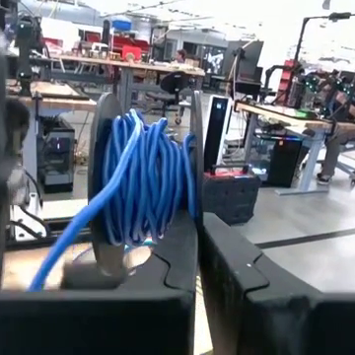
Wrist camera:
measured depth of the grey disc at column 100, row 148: 0.12 metres.
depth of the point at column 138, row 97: 4.86 metres.
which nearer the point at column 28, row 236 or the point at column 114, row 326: The point at column 114, row 326.
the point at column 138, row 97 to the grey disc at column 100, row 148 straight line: 4.93 metres.
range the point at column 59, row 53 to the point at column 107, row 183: 4.50 metres.
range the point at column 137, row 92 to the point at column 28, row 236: 4.48 metres.
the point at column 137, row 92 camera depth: 4.80 metres.
